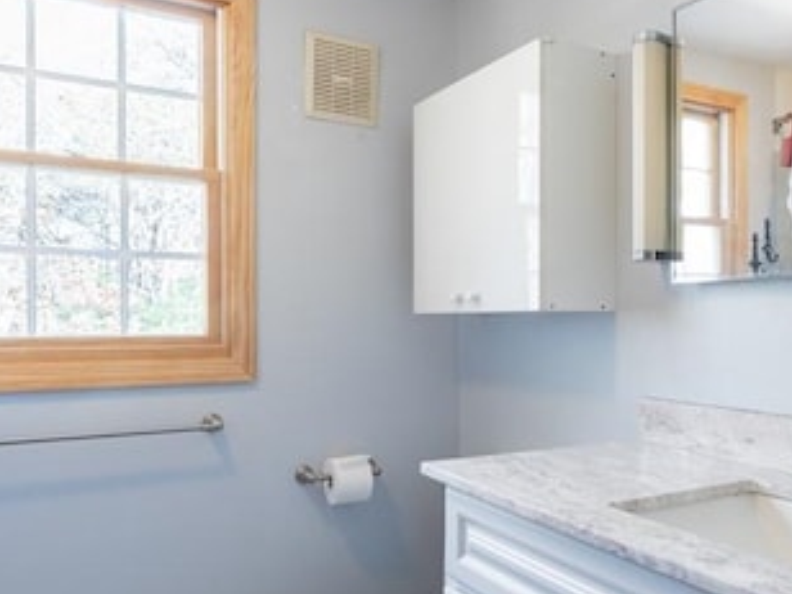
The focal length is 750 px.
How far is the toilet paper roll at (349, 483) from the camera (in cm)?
219.9
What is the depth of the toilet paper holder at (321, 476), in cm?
221.7
